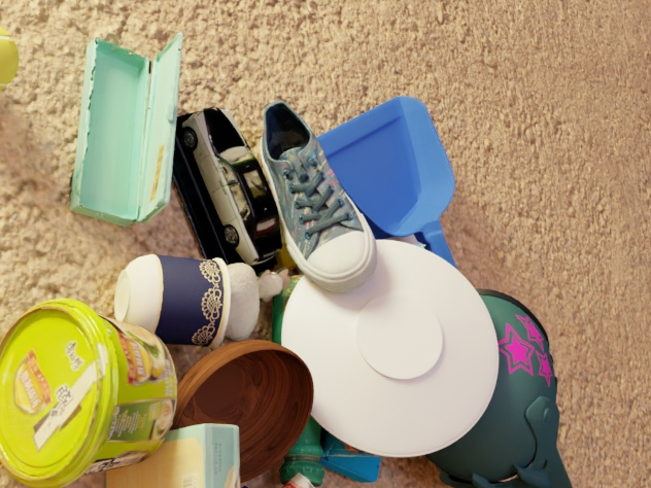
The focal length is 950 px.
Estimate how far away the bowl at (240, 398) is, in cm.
89.3
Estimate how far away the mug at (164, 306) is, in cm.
88.6
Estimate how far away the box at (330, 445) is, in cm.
102.9
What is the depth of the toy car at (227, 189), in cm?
98.7
